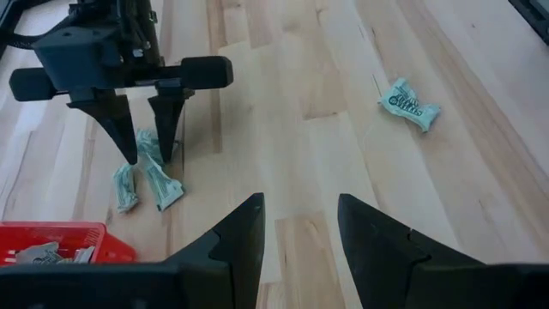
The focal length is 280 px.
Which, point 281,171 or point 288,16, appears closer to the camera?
point 281,171

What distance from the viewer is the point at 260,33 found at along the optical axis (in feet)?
1.147

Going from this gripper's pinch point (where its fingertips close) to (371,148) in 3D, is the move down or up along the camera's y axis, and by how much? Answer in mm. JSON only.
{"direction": "up", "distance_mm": 26}

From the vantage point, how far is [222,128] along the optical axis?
0.297 meters

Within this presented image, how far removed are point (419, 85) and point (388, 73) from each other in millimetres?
32

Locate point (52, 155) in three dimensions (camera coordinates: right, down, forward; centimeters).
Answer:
(-28.0, -0.1, 34.3)

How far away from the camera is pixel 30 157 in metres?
0.351

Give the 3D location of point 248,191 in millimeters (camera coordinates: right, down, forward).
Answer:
(-26, 32, 258)

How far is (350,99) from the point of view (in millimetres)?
276

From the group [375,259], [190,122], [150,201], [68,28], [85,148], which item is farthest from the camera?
[85,148]

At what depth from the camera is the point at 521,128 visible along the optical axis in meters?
0.224

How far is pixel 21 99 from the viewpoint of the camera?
0.778 feet

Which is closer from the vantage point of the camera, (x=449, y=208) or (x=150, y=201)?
(x=449, y=208)

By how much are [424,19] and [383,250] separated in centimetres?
31.4

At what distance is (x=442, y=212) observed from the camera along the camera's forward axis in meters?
0.211

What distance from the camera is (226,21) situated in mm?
377

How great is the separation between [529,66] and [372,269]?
0.284 metres

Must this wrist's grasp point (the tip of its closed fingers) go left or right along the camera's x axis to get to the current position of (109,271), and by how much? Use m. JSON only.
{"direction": "left", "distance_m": 0.031}

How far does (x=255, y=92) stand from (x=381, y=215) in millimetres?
248

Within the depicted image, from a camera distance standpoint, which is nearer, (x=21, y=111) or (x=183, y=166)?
(x=183, y=166)

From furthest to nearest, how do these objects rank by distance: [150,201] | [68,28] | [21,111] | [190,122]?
1. [21,111]
2. [190,122]
3. [150,201]
4. [68,28]

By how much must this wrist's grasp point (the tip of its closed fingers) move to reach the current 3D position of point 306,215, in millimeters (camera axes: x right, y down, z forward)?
(15, 31, 126)

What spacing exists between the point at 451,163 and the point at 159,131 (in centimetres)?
26.3

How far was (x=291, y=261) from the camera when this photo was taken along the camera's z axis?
22.2 cm

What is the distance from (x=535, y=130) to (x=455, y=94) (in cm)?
6.5

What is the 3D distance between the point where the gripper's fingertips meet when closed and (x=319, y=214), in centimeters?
12.9

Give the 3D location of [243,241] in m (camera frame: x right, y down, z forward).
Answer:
(-0.008, 0.021, 0.069)
